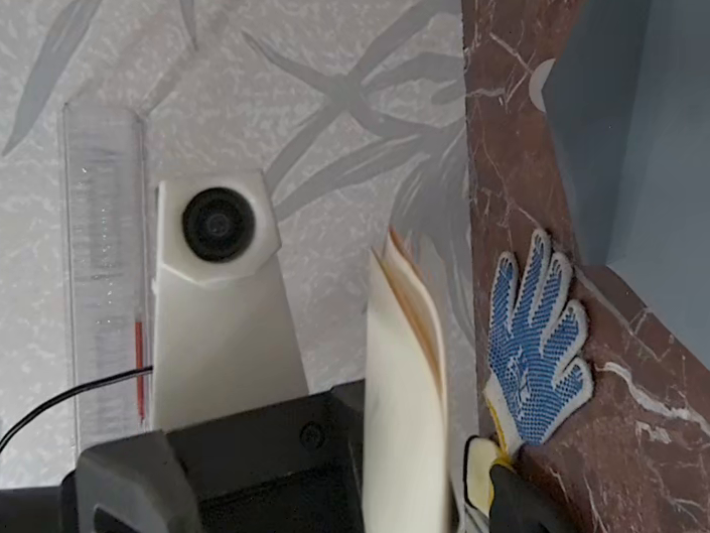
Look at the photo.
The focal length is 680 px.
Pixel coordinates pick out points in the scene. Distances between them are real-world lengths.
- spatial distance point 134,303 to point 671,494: 20.5in.
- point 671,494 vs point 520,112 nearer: Point 671,494.
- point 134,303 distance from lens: 28.1in.
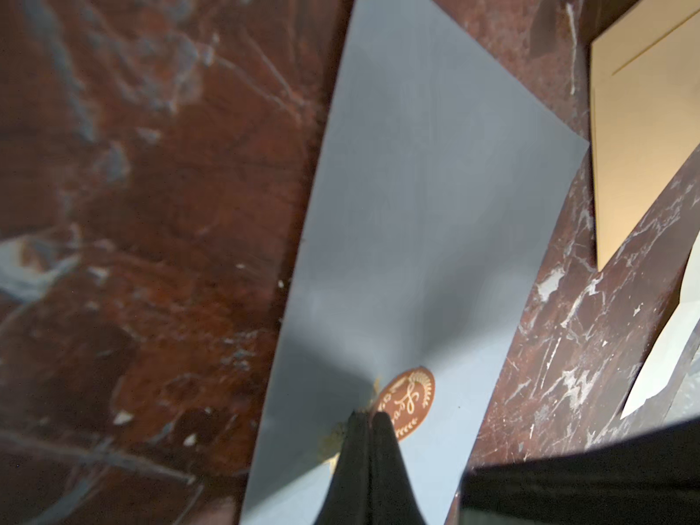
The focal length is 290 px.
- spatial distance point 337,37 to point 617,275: 8.4in.
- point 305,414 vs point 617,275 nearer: Point 305,414.
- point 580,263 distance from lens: 5.7in.
